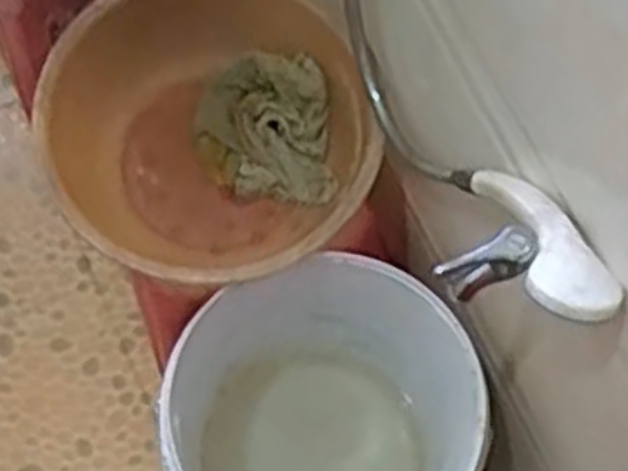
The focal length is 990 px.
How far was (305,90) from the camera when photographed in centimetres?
106.7

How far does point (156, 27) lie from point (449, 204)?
1.165ft

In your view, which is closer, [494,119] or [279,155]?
[494,119]

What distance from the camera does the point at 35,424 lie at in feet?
4.134

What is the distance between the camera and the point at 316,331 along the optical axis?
1098mm

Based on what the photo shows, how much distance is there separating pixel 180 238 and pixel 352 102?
0.240 m

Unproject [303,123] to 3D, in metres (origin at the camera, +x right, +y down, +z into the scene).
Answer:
(-0.012, -0.116, 1.069)

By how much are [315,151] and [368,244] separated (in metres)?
0.114

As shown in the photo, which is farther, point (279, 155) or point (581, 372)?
point (279, 155)

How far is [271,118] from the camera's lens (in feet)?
3.507

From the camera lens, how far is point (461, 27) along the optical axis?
0.806m

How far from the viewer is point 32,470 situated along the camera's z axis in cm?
123.0

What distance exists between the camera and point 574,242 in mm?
683

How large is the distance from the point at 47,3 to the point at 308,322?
0.488 metres

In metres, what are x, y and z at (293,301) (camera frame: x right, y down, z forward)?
(-0.022, 0.071, 1.060)

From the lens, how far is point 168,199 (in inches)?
42.35

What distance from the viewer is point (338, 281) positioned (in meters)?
1.062

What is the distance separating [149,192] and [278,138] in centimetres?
14.9

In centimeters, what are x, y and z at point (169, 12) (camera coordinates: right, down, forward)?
(-15.0, -22.8, 105.1)

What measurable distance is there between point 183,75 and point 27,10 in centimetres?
21.4
